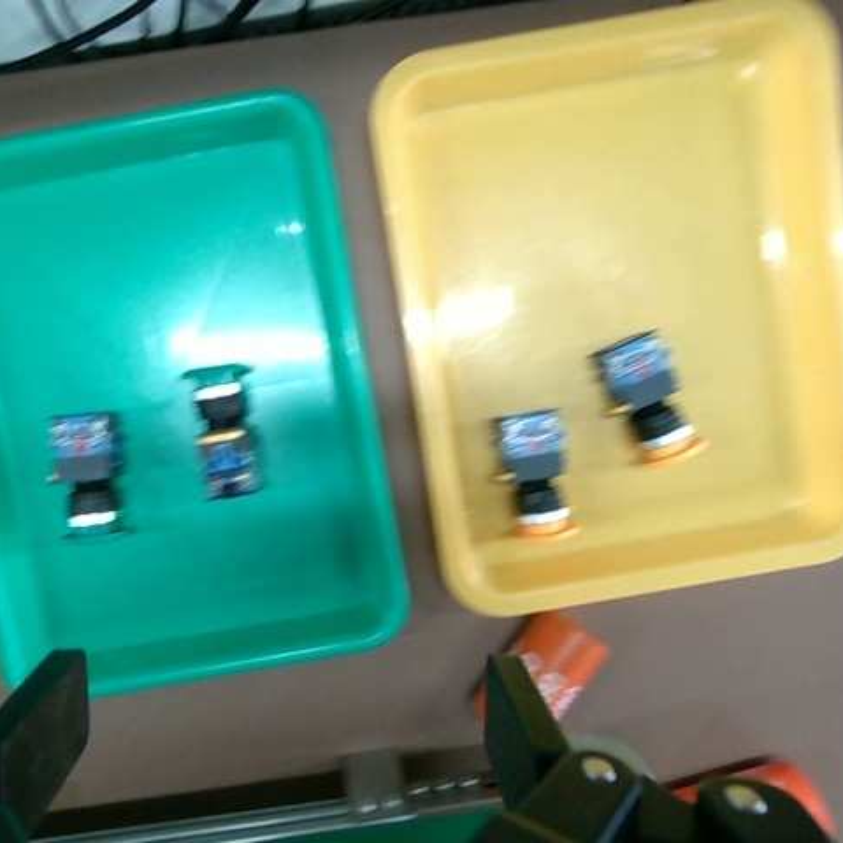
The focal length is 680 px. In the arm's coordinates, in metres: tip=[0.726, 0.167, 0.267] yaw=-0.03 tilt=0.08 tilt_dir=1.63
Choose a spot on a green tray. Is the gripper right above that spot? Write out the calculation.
Green tray: at (113, 255)
Spot straight below the gripper: (320, 505)
Error right in the picture ≈ -0.126 m
Error up in the picture ≈ 0.158 m
Picture right, in the arm's axes = (cos(yaw), sin(yaw)) = (cos(-0.03), sin(-0.03)) = (1.000, -0.030)
Picture up, in the arm's axes = (-sin(yaw), cos(yaw)) = (0.030, 1.000)
Move = error right × picture right + error up × picture up = -0.126 × (1.000, -0.030) + 0.158 × (0.030, 1.000) = (-0.121, 0.162) m
Goal = tip + move = (0.726, 0.167) + (-0.121, 0.162) = (0.605, 0.329) m
Length of the move = √((-0.121)² + 0.162²) = 0.202 m
Lined up (within 0.02 m)? 0.202 ≥ 0.02, so no
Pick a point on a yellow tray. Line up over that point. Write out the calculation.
Yellow tray: at (612, 180)
Spot straight below the gripper: (320, 505)
Error right in the picture ≈ 0.183 m
Error up in the picture ≈ 0.200 m
Picture right, in the arm's axes = (cos(yaw), sin(yaw)) = (cos(-0.03), sin(-0.03)) = (1.000, -0.030)
Picture up, in the arm's axes = (-sin(yaw), cos(yaw)) = (0.030, 1.000)
Move = error right × picture right + error up × picture up = 0.183 × (1.000, -0.030) + 0.200 × (0.030, 1.000) = (0.189, 0.195) m
Goal = tip + move = (0.726, 0.167) + (0.189, 0.195) = (0.915, 0.362) m
Length of the move = √(0.189² + 0.195²) = 0.272 m
Already lined up (within 0.02 m)? 0.272 ≥ 0.02, so no
